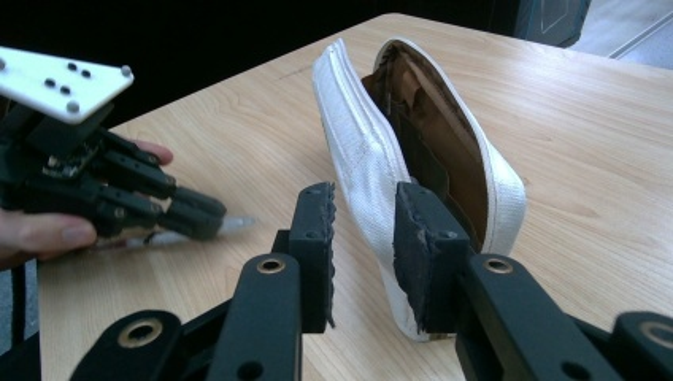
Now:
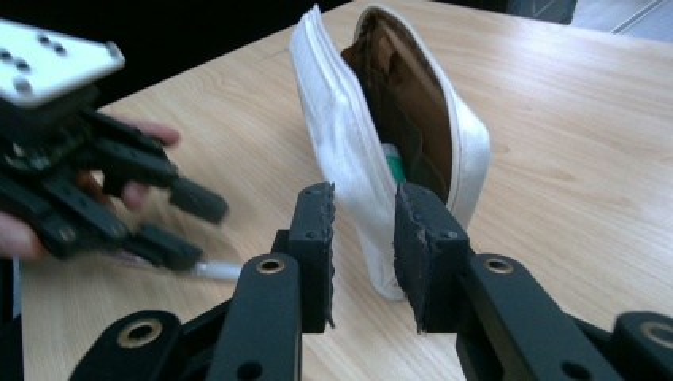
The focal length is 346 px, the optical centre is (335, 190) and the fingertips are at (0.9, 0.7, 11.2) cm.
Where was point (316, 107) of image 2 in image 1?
[346, 149]
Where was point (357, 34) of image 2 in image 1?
[378, 63]
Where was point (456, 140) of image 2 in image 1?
[491, 191]
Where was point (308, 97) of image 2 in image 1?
[337, 137]
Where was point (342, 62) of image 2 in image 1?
[371, 103]
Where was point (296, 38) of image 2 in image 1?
[319, 71]
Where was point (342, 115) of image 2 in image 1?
[376, 163]
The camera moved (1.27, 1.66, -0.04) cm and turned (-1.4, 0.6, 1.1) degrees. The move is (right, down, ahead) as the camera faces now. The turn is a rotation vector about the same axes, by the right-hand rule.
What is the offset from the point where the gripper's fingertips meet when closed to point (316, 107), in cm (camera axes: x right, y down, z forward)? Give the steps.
Same point in image 1: (346, 149)
Lens distortion: small
Without the rotation = (346, 149) rotated by (1.4, -0.6, -1.1) degrees = (342, 140)
Parallax in y = 140 − 107 = 33 px
Pixels from centre = 140 − 190 = -50 px
Depth = (focal length × move down − pixels from centre × move ahead) ÷ parallax = (346 × 1.66 − (-50) × (-0.04)) ÷ 33 = (574.36 − 2) ÷ 33 = 572.36 ÷ 33 = 17.3 cm
Right of the camera = (x − centre x) × depth ÷ focal length = (316 − 335) × 17.3 ÷ 346 = -0.9 cm
Down from the camera = (y − centre y) × depth ÷ focal length = (107 − 190) × 17.3 ÷ 346 = -4.2 cm
From the fingertips = (right, down, depth) − fingertips = (-0.9, -4.2, 17.3) − (0.9, 0.7, 11.2) = (-1.8, -4.9, 6.1) cm
Between the fingers? no
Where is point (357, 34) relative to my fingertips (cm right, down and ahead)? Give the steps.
Same point in image 1: (378, 63)
Lens distortion: small
Without the rotation = (378, 63) rotated by (1.4, -0.6, -1.1) degrees = (372, 53)
Parallax in y = 53 − 34 = 19 px
Pixels from centre = 53 − 190 = -137 px
Depth = (focal length × move down − pixels from centre × move ahead) ÷ parallax = (346 × 1.66 − (-137) × (-0.04)) ÷ 19 = (574.36 − 5.48) ÷ 19 = 568.88 ÷ 19 = 29.9 cm
Right of the camera = (x − centre x) × depth ÷ focal length = (357 − 335) × 29.9 ÷ 346 = 1.9 cm
Down from the camera = (y − centre y) × depth ÷ focal length = (34 − 190) × 29.9 ÷ 346 = -13.5 cm
From the fingertips = (right, down, depth) − fingertips = (1.9, -13.5, 29.9) − (0.9, 0.7, 11.2) = (1.0, -14.2, 18.7) cm
Between the fingers? no
